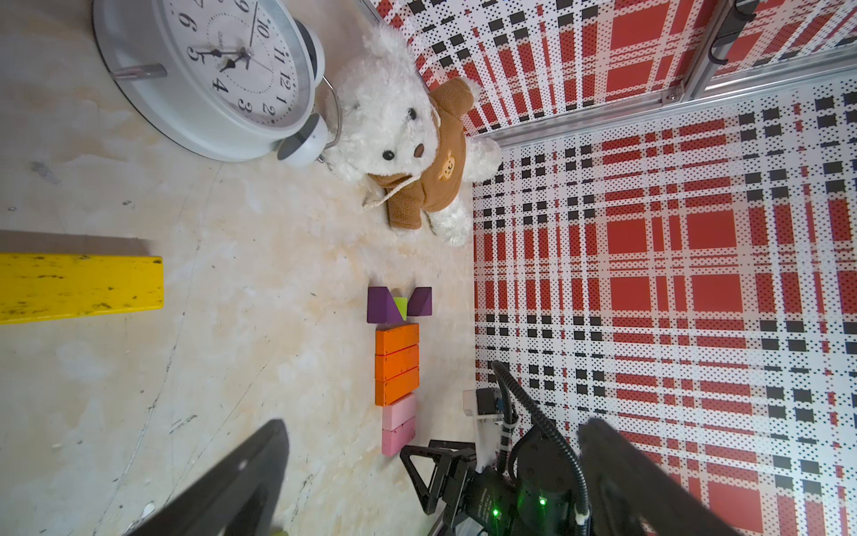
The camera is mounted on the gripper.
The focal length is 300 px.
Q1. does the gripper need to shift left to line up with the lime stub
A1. yes

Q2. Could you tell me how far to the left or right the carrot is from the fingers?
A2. 4.6 centimeters to the left

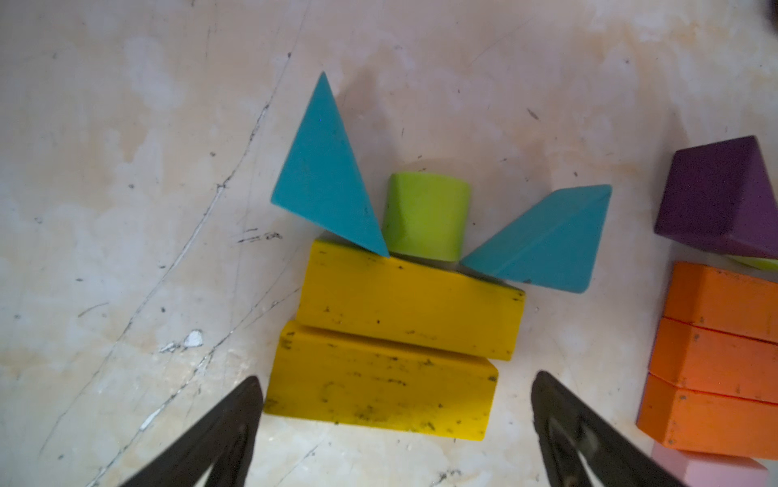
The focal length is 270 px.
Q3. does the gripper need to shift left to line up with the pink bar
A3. no

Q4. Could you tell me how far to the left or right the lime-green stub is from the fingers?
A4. 1.2 centimeters to the right

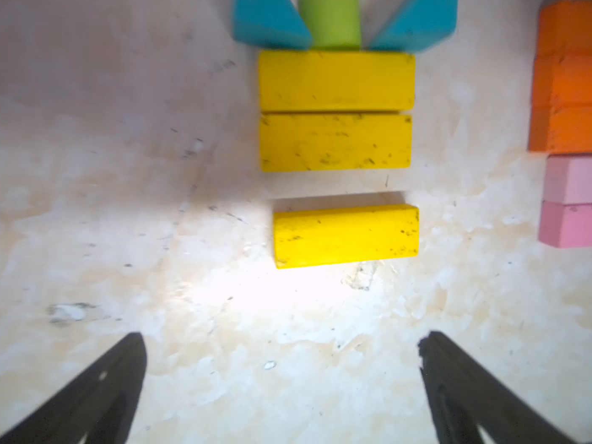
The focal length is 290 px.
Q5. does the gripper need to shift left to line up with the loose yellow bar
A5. no

